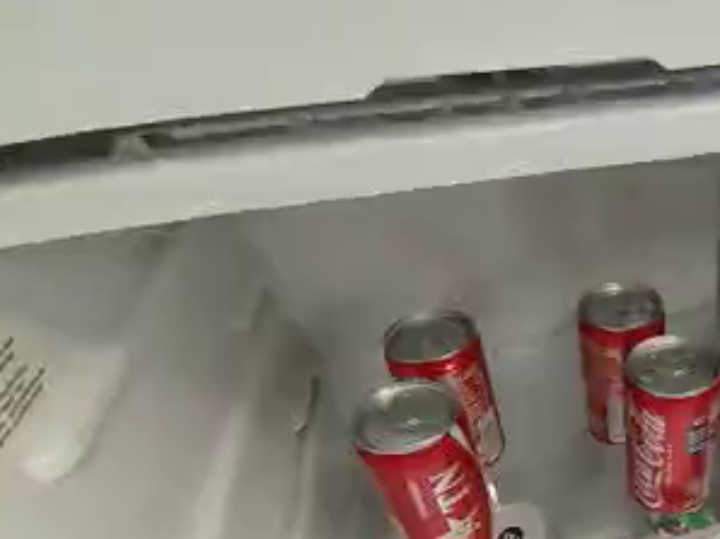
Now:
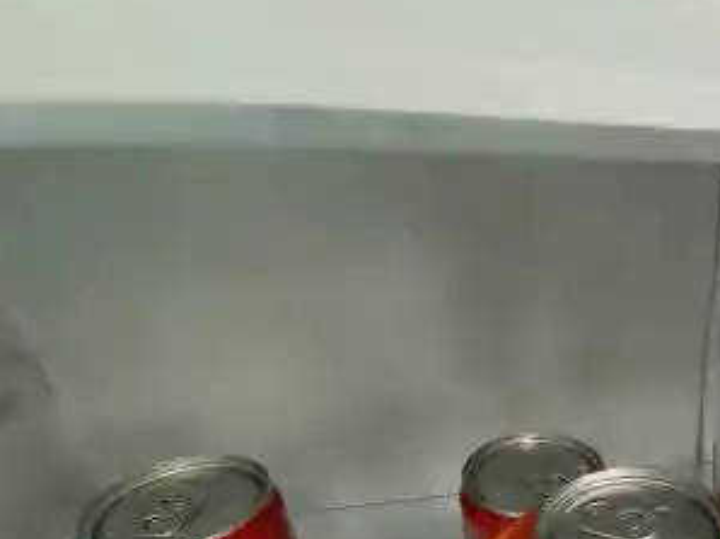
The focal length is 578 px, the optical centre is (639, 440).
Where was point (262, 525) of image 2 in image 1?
[474, 346]
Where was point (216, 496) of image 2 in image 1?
[448, 330]
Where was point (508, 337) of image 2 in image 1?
[570, 215]
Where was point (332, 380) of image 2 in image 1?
[450, 261]
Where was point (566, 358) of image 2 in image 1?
[613, 228]
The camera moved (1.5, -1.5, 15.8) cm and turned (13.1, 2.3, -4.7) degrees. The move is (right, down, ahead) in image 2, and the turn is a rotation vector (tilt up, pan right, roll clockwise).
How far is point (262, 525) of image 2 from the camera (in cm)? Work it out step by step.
In image 1: (474, 346)
Lens distortion: small
With the camera's turn undone = (474, 346) rotated by (-13.1, -2.3, 4.7) degrees = (454, 464)
Parallax in x = 454 - 262 = 192 px
Pixels from centre = 454 - 639 = -185 px
Depth = (focal length * move right - pixels from centre * move ahead) / parallax = (578 * 1.5 - (-185) * 15.8) / 192 = (867 - (-2923)) / 192 = 3790 / 192 = 19.7 cm
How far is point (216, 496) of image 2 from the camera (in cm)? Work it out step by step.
In image 1: (448, 330)
Lens distortion: small
With the camera's turn undone = (448, 330) rotated by (-13.1, -2.3, 4.7) degrees = (430, 447)
Parallax in x = 430 - 216 = 214 px
Pixels from centre = 430 - 639 = -209 px
Depth = (focal length * move right - pixels from centre * move ahead) / parallax = (578 * 1.5 - (-209) * 15.8) / 214 = (867 - (-3302.2)) / 214 = 4169.2 / 214 = 19.5 cm
